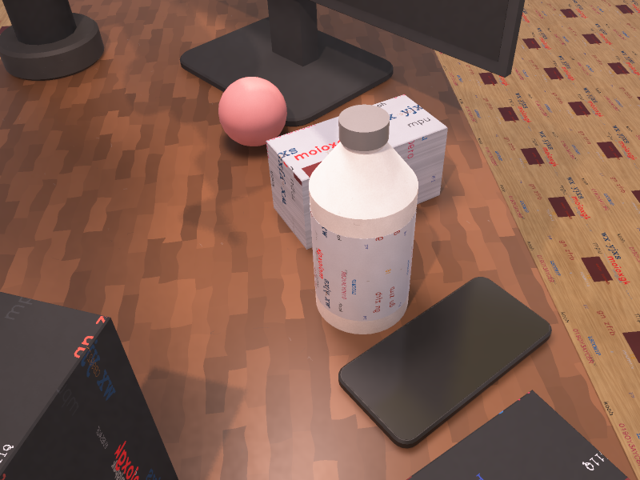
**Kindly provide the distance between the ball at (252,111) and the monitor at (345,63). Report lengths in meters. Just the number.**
0.192

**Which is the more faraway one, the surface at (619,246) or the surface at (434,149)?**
surface at (619,246)

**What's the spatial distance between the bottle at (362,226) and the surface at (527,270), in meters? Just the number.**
0.180

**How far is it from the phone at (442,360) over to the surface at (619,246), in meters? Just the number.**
1.448

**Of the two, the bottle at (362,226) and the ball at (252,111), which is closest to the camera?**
bottle

